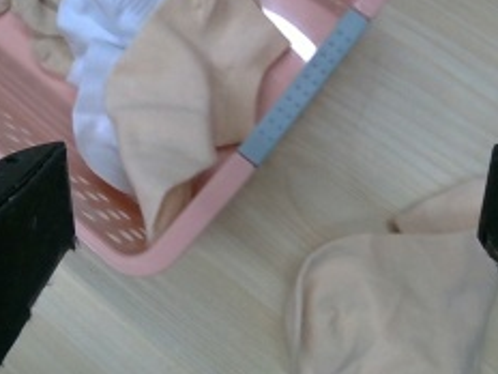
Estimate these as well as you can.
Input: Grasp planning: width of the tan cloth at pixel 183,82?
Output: 2.9 inches.
